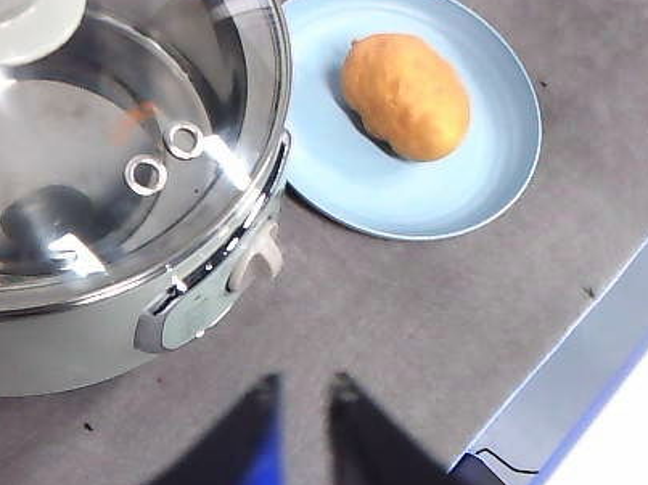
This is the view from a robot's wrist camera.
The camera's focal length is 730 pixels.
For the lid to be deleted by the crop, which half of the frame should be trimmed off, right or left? Left.
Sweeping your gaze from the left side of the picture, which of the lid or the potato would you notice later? The potato.
